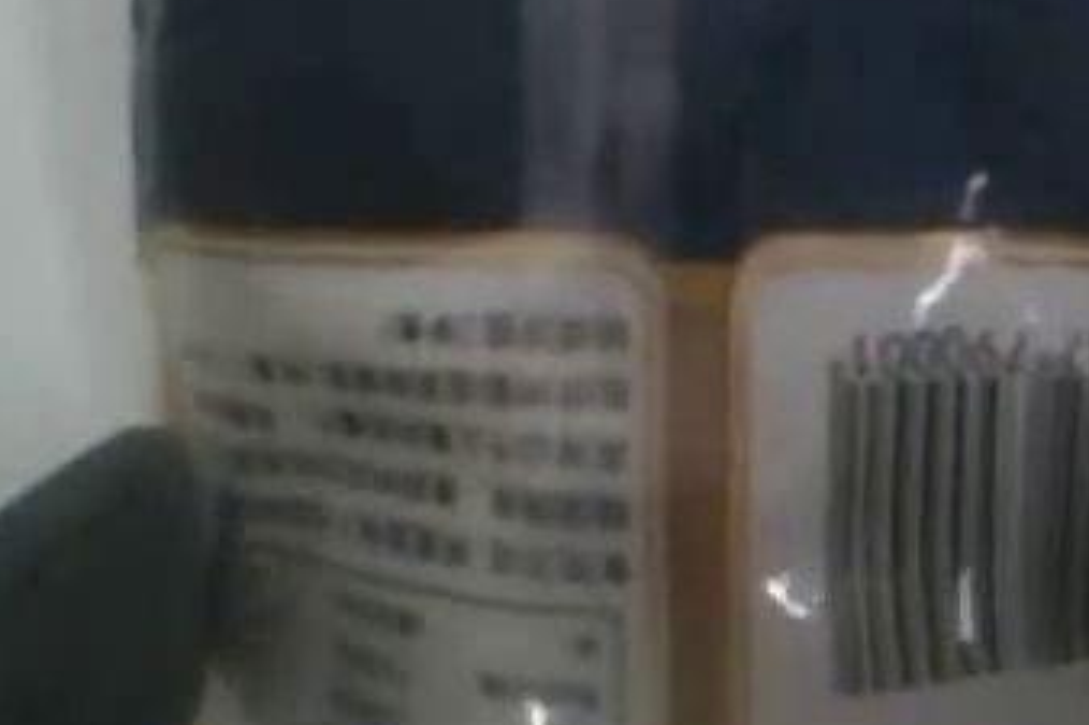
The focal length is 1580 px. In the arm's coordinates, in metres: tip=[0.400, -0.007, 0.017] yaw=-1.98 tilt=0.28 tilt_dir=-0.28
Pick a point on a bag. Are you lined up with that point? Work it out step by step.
Bag: pixel (729, 198)
Spot straight below the gripper: (749, 560)
Offset right in the picture ≈ -0.002 m
Offset up in the picture ≈ 0.029 m
Picture right, in the arm's axes = (cos(yaw), sin(yaw)) = (cos(-1.98), sin(-1.98)) = (-0.398, -0.917)
Picture up, in the arm's axes = (-sin(yaw), cos(yaw)) = (0.917, -0.398)
Move = offset right × picture right + offset up × picture up = -0.002 × (-0.398, -0.917) + 0.029 × (0.917, -0.398) = (0.027, -0.010) m
Target = tip + move = (0.400, -0.007) + (0.027, -0.010) = (0.427, -0.017) m
Length of the move = √(0.027² + (-0.010)²) = 0.029 m
Lined up (within 0.02 m)? 0.029 ≥ 0.02, so no
